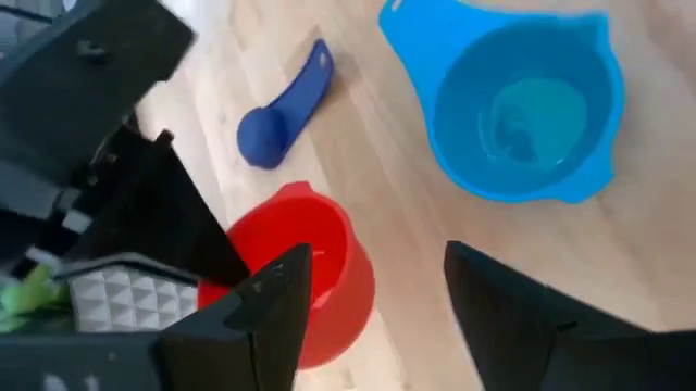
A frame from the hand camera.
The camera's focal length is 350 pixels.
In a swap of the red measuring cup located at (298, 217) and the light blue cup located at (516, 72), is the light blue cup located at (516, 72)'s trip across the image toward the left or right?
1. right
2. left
2
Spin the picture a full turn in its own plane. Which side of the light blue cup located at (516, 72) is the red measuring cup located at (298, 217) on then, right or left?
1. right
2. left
2
